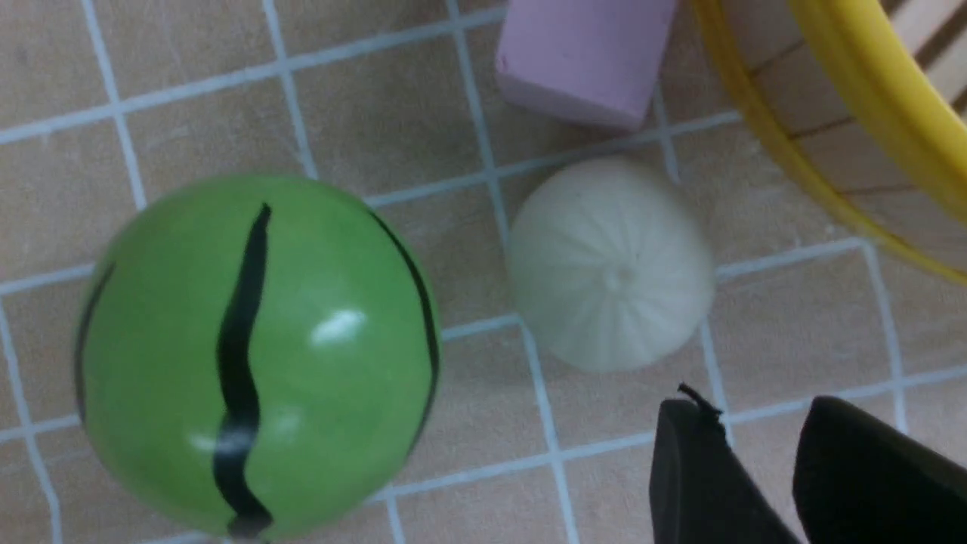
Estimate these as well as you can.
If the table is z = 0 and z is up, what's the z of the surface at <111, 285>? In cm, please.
6.7
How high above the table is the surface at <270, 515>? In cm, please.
6.3
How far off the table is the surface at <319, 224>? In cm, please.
5.7
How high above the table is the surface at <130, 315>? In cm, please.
7.1
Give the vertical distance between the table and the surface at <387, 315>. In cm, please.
5.7
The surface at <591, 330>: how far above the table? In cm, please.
3.5
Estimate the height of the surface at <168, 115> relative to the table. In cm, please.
0.0
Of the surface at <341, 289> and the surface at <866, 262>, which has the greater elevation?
surface at <341, 289>
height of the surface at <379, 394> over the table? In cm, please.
5.8
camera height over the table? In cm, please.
18.9
